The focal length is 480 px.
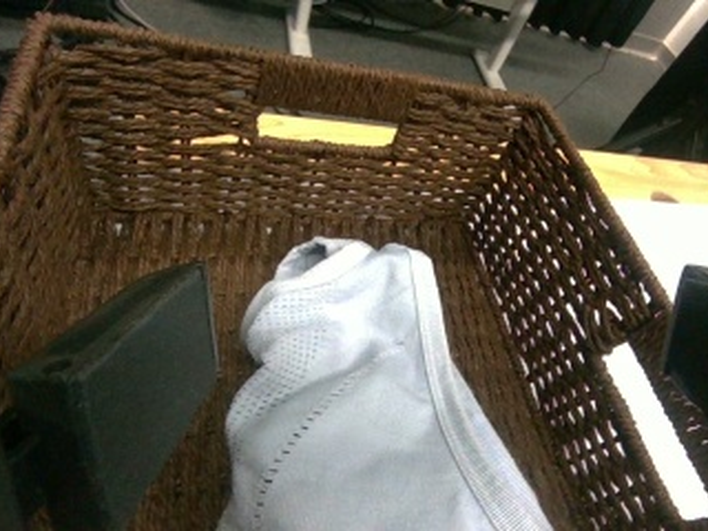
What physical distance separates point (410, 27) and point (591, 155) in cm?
159.7

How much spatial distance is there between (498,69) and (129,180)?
1791 mm

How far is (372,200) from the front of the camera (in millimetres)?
327

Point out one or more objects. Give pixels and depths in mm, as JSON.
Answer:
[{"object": "shirt", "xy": [368, 408], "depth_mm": 208}]

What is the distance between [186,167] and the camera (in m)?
0.276

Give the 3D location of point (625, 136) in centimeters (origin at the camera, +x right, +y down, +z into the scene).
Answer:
(90.8, -43.4, 153.5)

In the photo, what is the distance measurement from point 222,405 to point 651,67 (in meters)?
2.966

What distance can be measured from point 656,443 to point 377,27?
1847 millimetres

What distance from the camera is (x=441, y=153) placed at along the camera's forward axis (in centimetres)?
30.3

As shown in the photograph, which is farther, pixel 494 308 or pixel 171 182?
pixel 494 308

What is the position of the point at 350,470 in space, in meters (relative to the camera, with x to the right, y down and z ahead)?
(-0.001, 0.079, 0.185)

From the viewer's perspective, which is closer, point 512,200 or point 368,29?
point 512,200

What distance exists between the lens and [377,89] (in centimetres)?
25.6

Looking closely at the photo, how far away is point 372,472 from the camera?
18.7cm

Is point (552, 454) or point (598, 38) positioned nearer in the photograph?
point (552, 454)

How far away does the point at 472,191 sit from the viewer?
33.8 centimetres

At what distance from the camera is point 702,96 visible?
1333 mm

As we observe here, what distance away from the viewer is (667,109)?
55.71 inches
